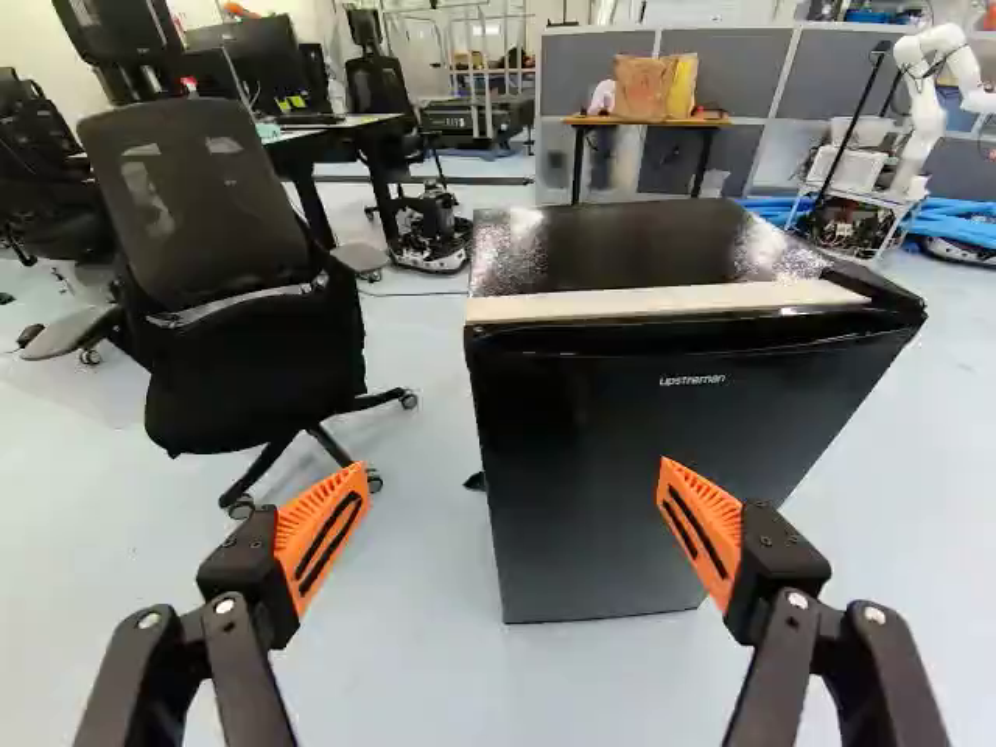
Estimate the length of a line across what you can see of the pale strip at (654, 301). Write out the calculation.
Actual size ≈ 41.6 cm
Edge pixels: (465, 311), (854, 291)
Apparent size = √((854 − 465)² + (311 − 291)²) = 390 px
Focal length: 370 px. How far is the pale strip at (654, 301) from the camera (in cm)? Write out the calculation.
Distance = focal length × actual size / apparent size = 370 × 41.6 / 390 = 39.5 cm
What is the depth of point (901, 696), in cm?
8.0
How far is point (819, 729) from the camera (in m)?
0.705
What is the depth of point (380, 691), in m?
0.775
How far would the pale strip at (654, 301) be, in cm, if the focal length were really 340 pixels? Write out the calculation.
Distance = focal length × actual size / apparent size = 340 × 41.6 / 390 = 36.3 cm
